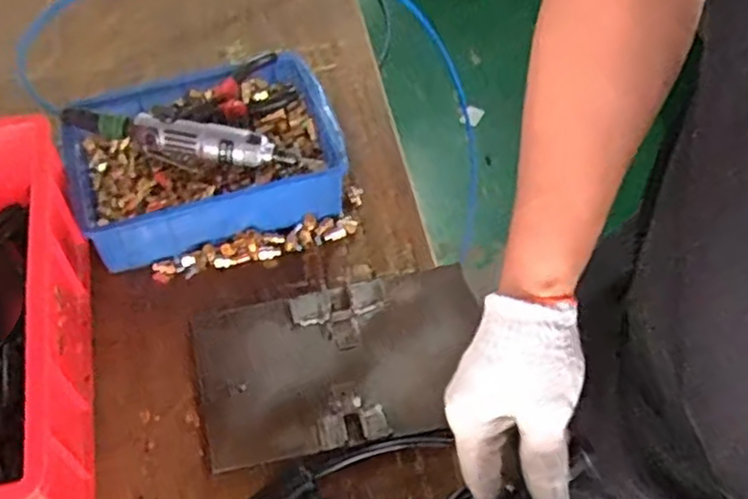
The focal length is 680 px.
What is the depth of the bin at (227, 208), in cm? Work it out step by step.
Endpoints: (68, 197), (339, 122)
True size: about 32.3 cm
Size in the image = sqrt((339 - 68)^2 + (197 - 122)^2) = 281 px
Distance from the camera = focal length * true size / size in the image = 680 * 32.3 / 281 = 78.2 cm
